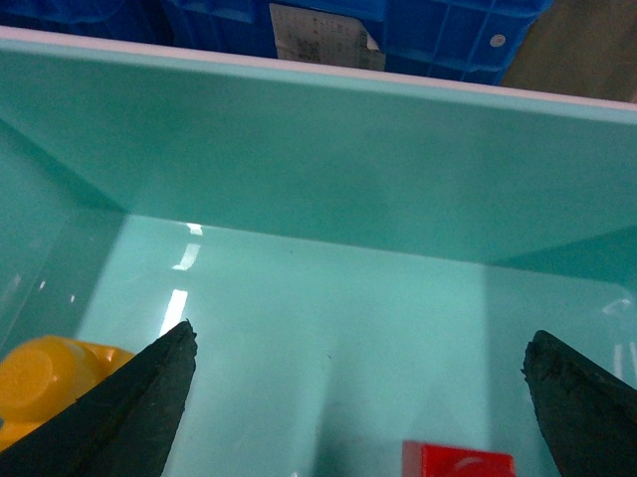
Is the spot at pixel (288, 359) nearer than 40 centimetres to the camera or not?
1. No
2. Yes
2

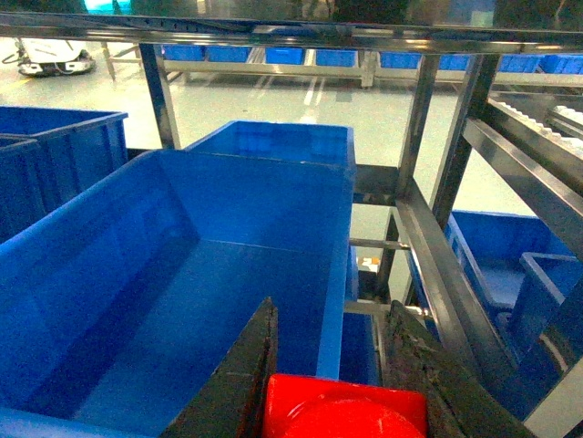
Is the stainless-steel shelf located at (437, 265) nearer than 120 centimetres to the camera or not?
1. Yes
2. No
1

